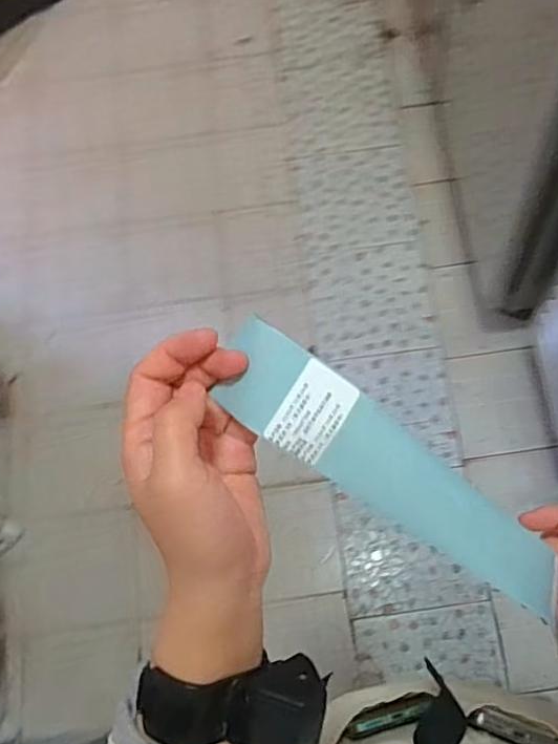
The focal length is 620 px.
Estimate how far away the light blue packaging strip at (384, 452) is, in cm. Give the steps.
Edges: (232, 347), (557, 581)
Physical size ≈ 21.0 cm
Size in pixels = √((557 - 232)² + (581 - 347)²) = 400 px
Distance from the camera = focal length · physical size / size in pixels = 620 · 21.0 / 400 = 32.5 cm
